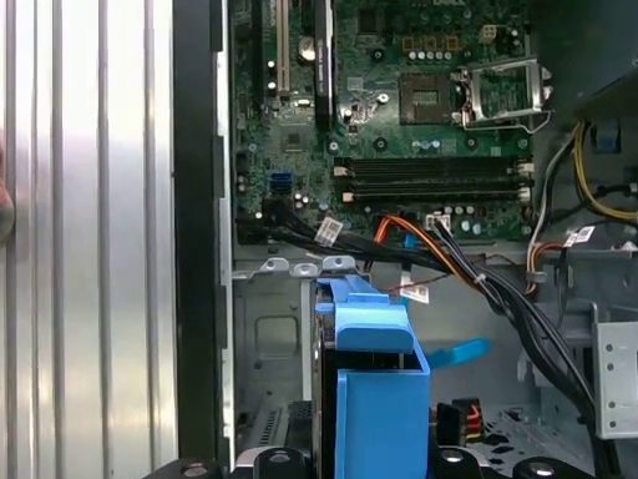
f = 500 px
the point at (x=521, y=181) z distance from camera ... 39.1 centimeters.
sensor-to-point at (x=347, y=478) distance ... 10.9 centimeters.
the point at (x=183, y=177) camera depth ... 24.6 centimeters.
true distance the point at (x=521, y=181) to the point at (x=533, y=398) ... 18.4 centimeters.
